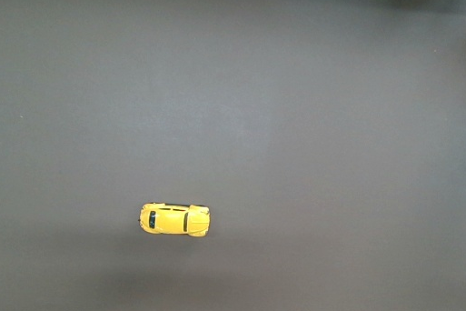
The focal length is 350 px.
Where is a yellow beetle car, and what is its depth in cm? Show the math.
Pixel: (167, 218)
Edges: (140, 216), (209, 222)
Apparent size = sqrt((209 - 140)^2 + (222 - 216)^2) = 69 px
Physical size ≈ 10.6 cm
Distance from the camera = focal length * physical size / apparent size = 350 * 10.6 / 69 = 53.8 cm
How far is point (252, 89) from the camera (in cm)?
55.6
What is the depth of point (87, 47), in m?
0.530
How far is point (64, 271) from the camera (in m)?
0.548
